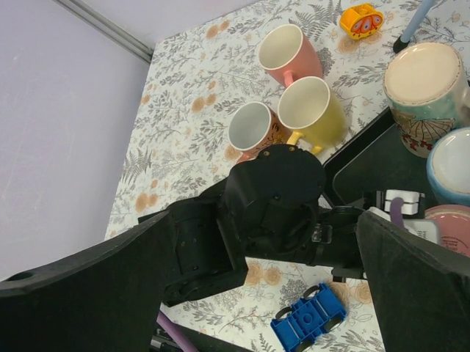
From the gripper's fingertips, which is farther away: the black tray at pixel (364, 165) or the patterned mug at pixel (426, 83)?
The black tray

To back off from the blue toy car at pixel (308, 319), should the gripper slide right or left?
Left

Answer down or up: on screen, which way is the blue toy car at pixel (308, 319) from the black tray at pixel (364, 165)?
Down

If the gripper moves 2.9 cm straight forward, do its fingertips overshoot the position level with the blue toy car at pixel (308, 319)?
No

